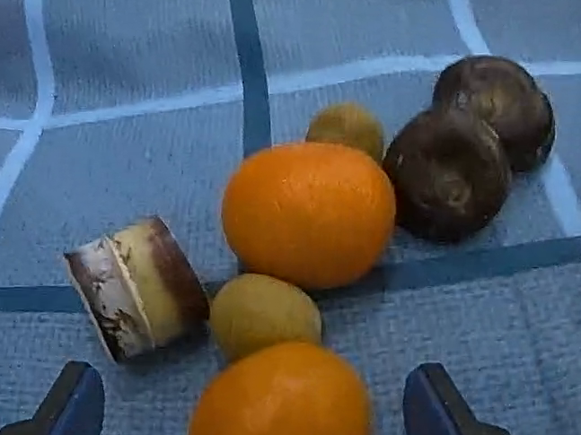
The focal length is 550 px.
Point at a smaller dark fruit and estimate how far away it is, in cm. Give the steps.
Position in the image: (446, 163)
Edge pixels: (432, 107), (464, 238)
Size in pixels = sqrt((464 - 432)**2 + (238 - 107)**2) = 135 px
Real size ~ 4.0 cm
Distance from the camera = focal length * real size / size in pixels = 550 * 4.0 / 135 = 16.3 cm
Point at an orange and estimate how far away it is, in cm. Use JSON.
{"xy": [281, 422], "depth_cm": 10.3}
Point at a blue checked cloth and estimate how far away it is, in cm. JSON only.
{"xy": [92, 86], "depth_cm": 25.3}
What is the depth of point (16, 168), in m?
0.220
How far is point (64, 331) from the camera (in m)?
0.160
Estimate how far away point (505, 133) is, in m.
0.162
